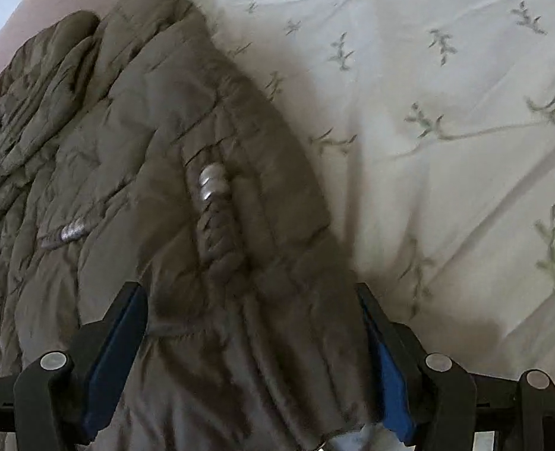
In this photo, does the point at [103, 192] lie less than 11 centimeters from the point the shot was taken from? (Y/N) N
The point at [441, 85] is it farther from camera than the point at [109, 405]? (Y/N) Y
The point at [349, 109] or the point at [479, 100], farther from camera? point at [349, 109]
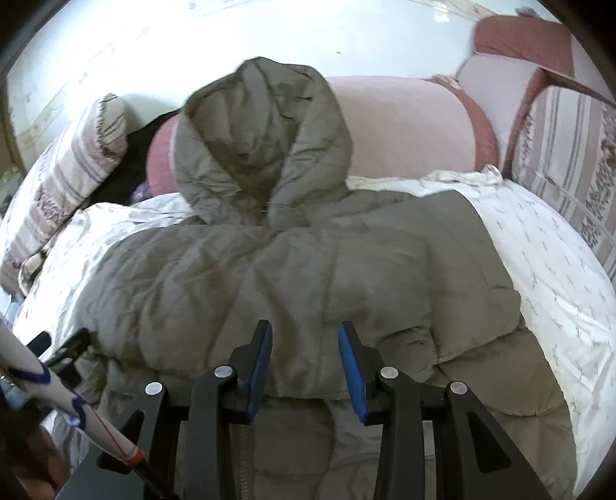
In this photo, does the point at [295, 172] lie less than 10 centimeters from the point the shot was taken from? (Y/N) N
The point at [231, 172] is it farther from camera than the point at [222, 323]? (Y/N) Y
The point at [313, 451] or the point at [323, 81], farther from camera? point at [323, 81]
